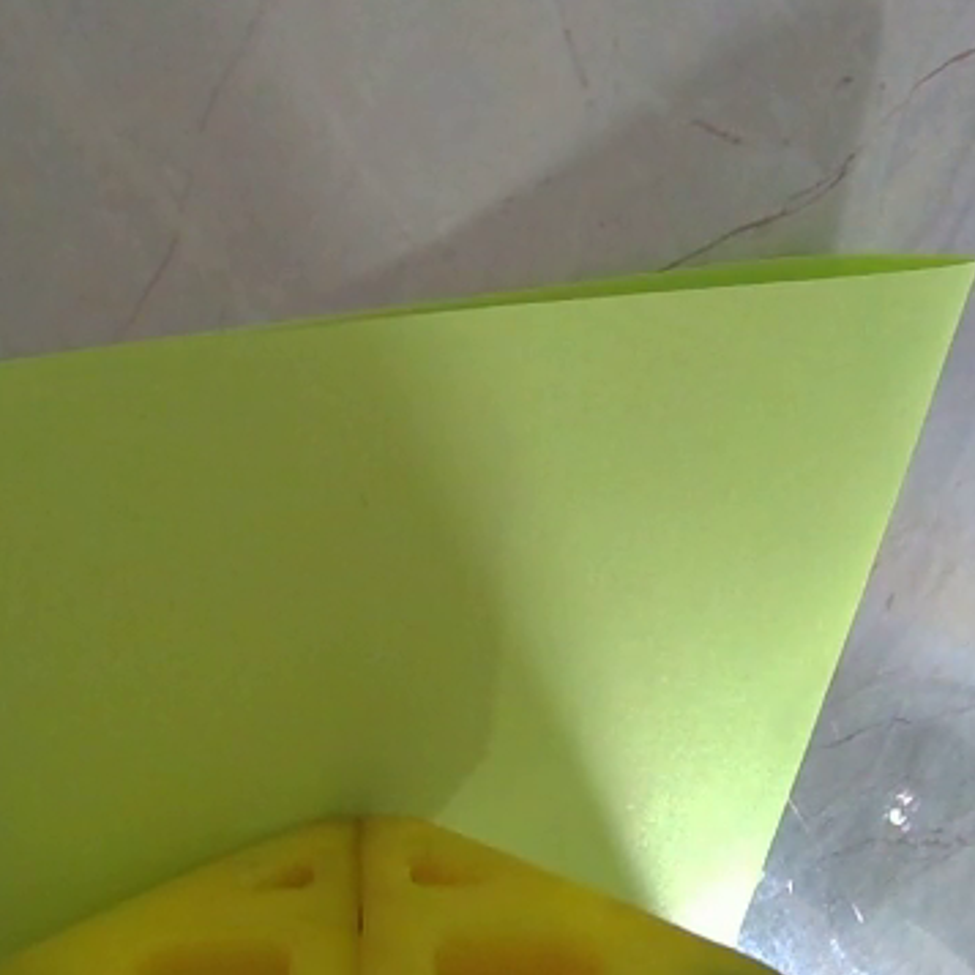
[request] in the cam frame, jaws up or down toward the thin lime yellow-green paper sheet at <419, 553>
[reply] up
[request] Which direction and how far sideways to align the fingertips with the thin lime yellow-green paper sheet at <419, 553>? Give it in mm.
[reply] right 5
